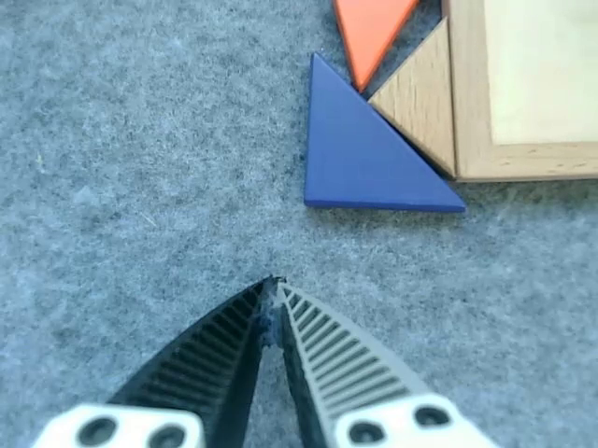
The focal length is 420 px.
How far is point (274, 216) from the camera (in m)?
0.131
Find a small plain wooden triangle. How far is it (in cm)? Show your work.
Location: (414, 100)
Edges: (369, 101), (451, 97)
Apparent span = √((451 - 369)² + (101 - 97)²) = 82 px
Real span ≈ 2.2 cm
Depth = focal length × real span / apparent span = 420 × 2.2 / 82 = 11.3 cm
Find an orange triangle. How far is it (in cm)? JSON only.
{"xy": [370, 23], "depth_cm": 12.0}
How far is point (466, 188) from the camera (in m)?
0.127
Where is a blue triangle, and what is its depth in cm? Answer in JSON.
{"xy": [362, 167], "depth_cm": 11.8}
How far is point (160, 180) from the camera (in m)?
0.135
